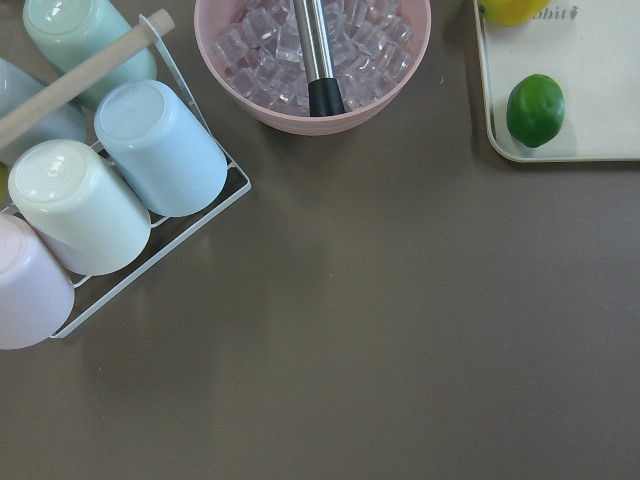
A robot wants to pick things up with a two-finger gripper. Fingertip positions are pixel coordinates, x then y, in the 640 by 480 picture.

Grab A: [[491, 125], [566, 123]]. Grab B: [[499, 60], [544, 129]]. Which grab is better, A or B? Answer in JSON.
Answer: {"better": "A", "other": "finger_hits_object"}

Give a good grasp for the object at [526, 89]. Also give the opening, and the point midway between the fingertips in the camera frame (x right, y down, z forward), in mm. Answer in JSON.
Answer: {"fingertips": [[508, 85], [547, 151]], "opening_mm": 77, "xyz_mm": [203, -122, 455]}

